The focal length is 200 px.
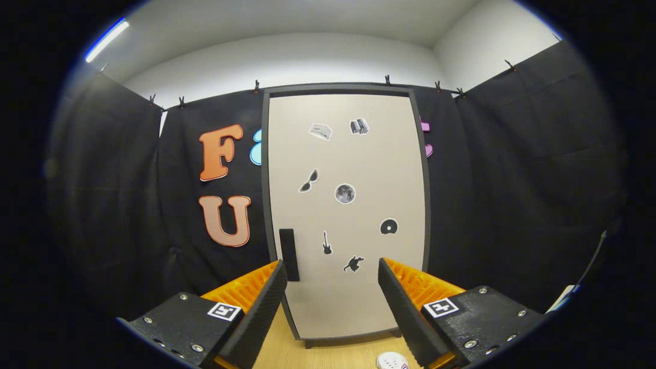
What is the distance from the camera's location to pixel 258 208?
894 mm

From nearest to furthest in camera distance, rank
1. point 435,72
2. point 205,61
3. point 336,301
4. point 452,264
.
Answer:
point 336,301, point 452,264, point 205,61, point 435,72

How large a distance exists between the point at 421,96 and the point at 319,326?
133.9 centimetres

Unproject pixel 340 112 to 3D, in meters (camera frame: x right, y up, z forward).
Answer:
(0.028, 0.185, 0.417)

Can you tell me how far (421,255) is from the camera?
413 millimetres

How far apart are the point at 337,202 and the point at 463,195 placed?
947 mm

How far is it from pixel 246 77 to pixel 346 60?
811mm

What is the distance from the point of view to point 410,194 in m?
0.418

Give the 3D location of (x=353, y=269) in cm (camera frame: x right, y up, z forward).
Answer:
(5.5, -21.7, 40.2)

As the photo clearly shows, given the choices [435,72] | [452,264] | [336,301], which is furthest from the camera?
[435,72]

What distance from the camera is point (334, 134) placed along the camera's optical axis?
413 millimetres

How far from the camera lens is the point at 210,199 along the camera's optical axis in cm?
89.5

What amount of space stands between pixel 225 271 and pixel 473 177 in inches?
61.73

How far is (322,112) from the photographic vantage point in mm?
414

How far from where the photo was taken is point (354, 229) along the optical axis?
1.332 feet

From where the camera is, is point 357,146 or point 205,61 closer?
point 357,146

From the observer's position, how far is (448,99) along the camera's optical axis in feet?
3.243

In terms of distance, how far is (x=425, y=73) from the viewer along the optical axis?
1376mm

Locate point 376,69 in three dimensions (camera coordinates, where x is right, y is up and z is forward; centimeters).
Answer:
(39.0, 107.2, 132.0)

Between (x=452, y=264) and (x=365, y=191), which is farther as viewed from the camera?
(x=452, y=264)

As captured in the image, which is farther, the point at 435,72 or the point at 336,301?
the point at 435,72

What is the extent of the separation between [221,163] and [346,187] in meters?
0.779

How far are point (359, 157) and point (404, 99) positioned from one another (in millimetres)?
218
